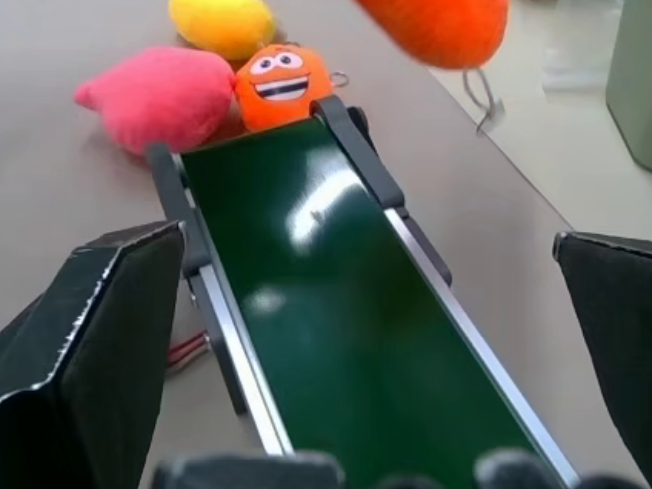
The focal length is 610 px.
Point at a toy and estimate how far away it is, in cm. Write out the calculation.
Position in the image: (168, 94)
Edges: (108, 132), (228, 65)
Size in pixels = sqrt((228 - 108)^2 + (132 - 65)^2) = 137 px
Physical size: about 9.4 cm
Distance from the camera = focal length * physical size / size in pixels = 610 * 9.4 / 137 = 41.9 cm
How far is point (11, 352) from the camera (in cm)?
6.0
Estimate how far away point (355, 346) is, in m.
0.246
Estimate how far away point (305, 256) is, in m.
0.279
